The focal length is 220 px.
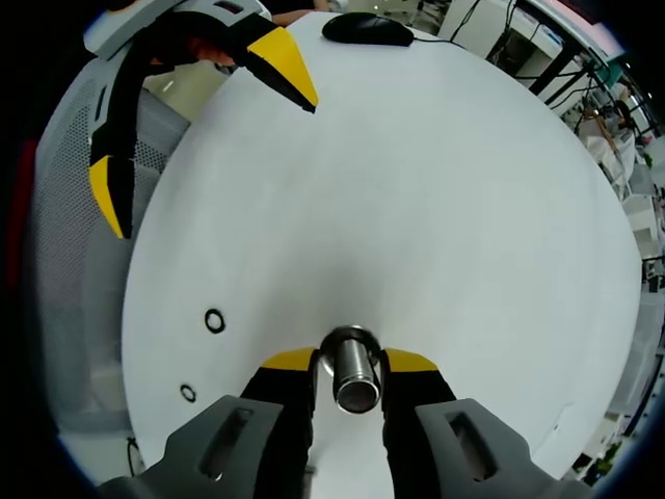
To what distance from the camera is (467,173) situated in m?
0.151

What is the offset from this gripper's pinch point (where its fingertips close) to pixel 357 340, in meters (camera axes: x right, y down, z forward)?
(0.007, -0.009, 0.002)

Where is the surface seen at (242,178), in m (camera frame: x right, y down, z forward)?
(-0.074, -0.057, 0.149)

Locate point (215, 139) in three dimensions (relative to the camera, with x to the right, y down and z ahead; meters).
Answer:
(-0.110, -0.101, 0.153)

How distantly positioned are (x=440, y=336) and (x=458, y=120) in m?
0.189

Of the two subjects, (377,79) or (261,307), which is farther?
(377,79)

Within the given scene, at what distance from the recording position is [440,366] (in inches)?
5.35

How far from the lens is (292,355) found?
0.307 ft

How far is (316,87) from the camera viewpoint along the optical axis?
15.9 cm

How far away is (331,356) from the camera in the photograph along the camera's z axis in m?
0.125

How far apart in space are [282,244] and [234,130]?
11.4 centimetres

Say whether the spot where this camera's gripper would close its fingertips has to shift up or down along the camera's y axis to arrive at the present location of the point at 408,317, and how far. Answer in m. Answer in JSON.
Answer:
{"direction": "up", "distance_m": 0.019}

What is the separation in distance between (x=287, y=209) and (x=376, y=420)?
0.169 meters

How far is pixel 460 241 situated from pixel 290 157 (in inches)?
5.53

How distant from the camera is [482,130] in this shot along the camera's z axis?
0.157m

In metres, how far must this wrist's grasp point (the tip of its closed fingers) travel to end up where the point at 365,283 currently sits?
0.048

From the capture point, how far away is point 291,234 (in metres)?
0.145

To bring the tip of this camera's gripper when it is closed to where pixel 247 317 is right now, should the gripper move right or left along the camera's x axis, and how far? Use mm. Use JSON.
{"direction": "left", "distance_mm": 68}

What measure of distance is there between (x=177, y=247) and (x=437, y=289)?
201mm

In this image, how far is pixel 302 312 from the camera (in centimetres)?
13.9

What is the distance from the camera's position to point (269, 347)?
0.448 ft

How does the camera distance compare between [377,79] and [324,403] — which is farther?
[377,79]

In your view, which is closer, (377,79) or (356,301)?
(356,301)

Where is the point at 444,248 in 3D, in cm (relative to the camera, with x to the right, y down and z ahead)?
(7.4, -0.4, 14.5)

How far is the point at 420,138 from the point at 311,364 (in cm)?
17.5
